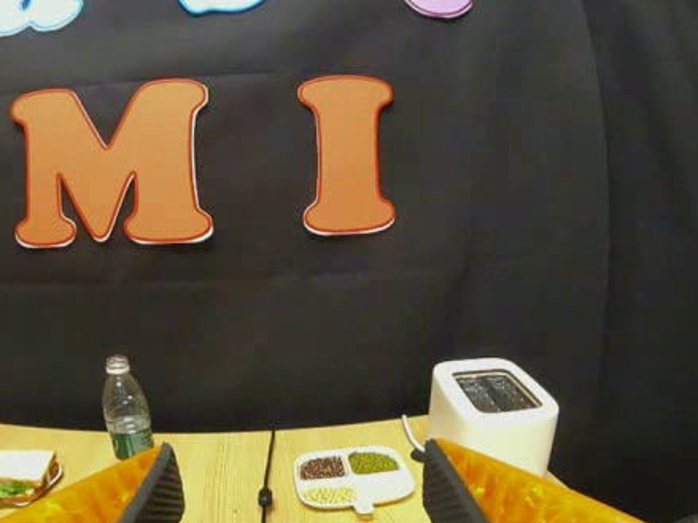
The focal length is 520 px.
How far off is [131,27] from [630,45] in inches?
38.56

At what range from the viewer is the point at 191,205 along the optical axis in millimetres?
822

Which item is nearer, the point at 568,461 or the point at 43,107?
the point at 43,107

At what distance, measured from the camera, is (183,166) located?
2.665 feet

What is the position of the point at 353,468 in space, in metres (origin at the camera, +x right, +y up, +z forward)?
(0.013, -0.329, 0.660)

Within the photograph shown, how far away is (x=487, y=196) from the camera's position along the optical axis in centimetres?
90.2

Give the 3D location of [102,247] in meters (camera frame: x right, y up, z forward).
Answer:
(-0.424, 0.023, 0.806)

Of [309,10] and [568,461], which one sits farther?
[568,461]

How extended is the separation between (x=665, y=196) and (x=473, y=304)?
0.44 meters

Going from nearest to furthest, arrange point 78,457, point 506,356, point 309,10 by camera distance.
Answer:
point 78,457 < point 309,10 < point 506,356

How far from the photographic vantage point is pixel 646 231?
86.0 centimetres

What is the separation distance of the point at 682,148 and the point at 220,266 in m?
0.88

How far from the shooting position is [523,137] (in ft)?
2.97

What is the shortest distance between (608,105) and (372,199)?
0.55 metres

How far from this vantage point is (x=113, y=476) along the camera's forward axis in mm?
119

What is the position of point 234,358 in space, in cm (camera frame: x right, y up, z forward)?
(-19.8, -19.7, 86.8)

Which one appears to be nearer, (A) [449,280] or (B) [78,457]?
(B) [78,457]

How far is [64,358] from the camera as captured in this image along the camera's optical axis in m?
0.82

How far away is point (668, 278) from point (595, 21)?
0.62 metres

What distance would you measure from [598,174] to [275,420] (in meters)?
0.82

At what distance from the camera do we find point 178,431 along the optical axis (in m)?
0.87

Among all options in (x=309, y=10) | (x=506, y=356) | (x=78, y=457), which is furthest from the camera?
(x=506, y=356)

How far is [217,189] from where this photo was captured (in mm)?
829
